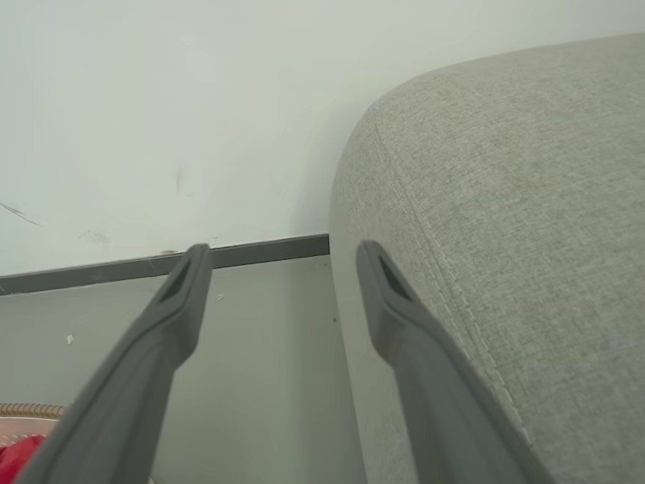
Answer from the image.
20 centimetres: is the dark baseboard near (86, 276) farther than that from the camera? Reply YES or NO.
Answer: YES
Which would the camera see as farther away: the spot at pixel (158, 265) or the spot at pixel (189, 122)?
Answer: the spot at pixel (158, 265)
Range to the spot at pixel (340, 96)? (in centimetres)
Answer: 44.2 centimetres
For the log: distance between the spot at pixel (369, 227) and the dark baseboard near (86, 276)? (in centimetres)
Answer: 56.3 centimetres
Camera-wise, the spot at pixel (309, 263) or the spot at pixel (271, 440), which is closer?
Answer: the spot at pixel (271, 440)
